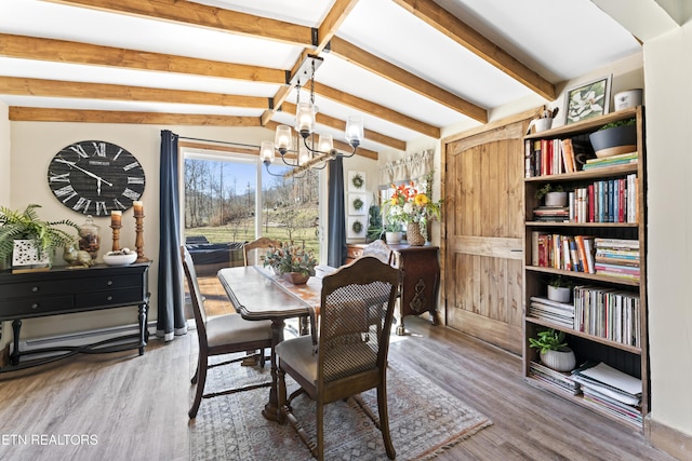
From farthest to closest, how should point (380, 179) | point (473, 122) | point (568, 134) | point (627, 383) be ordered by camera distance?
point (380, 179), point (473, 122), point (568, 134), point (627, 383)

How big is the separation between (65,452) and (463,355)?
289cm

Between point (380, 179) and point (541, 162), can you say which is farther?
point (380, 179)

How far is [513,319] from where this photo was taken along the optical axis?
2988 mm

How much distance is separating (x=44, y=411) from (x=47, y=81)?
8.34 feet

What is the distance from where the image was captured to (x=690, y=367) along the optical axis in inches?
65.4

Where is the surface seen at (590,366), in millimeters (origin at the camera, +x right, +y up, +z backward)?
(1773, -986, -2312)

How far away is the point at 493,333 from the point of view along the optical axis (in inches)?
125

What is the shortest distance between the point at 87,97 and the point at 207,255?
6.38ft

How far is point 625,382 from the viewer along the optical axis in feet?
6.68

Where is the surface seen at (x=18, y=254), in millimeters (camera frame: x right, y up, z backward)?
(-2746, -200, -2682)

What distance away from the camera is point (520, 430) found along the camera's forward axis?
192 cm

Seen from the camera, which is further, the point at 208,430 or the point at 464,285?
the point at 464,285

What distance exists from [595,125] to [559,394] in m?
1.89

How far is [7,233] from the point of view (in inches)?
99.9

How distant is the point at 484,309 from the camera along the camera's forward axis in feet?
10.7

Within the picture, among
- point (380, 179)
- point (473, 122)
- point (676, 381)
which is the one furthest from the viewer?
point (380, 179)

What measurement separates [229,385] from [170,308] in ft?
4.50

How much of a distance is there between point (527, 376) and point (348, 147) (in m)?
3.48

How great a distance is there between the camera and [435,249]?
373 centimetres

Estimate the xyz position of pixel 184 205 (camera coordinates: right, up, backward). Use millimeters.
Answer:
(-1912, 294, -3777)

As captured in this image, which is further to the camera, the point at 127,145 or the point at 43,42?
the point at 127,145

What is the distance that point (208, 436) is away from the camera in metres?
1.89
